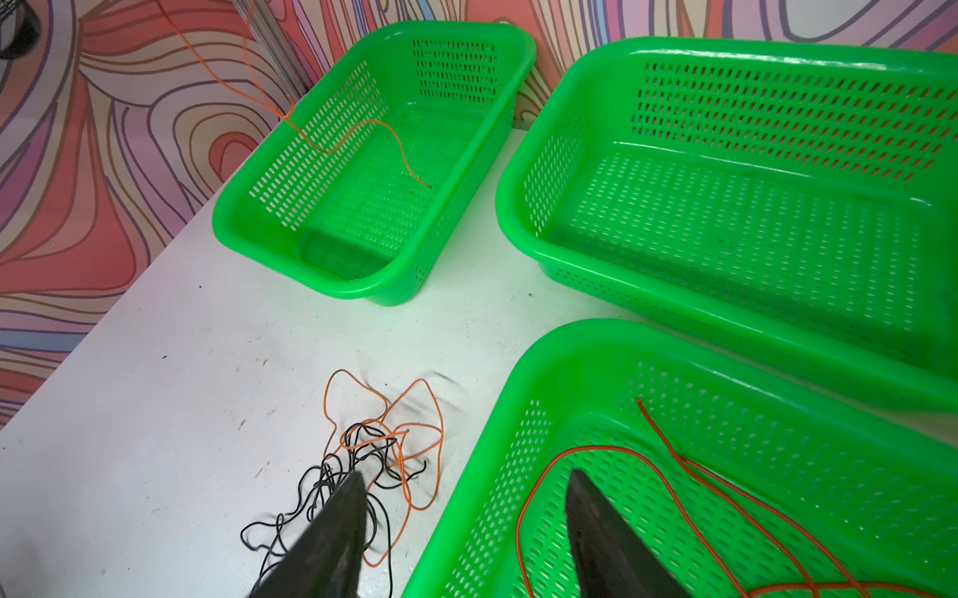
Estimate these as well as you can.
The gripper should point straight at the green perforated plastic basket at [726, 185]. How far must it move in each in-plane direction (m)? right 0.282 / up 0.029
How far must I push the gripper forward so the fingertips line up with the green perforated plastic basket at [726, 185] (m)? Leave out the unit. 0.295
